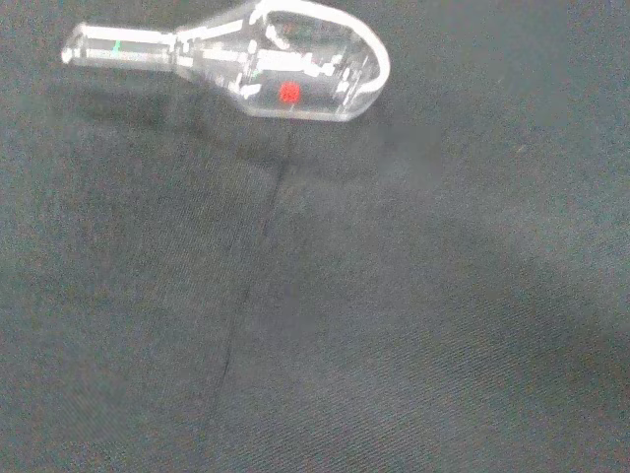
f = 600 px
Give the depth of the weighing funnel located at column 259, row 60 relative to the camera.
19.7 cm.
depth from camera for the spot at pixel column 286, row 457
15.7 cm.
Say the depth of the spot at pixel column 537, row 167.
22.3 cm.
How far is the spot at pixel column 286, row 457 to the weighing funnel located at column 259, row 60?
12.2 cm.
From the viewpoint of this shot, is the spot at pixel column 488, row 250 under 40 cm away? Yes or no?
Yes.
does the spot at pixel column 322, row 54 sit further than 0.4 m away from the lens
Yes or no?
No.
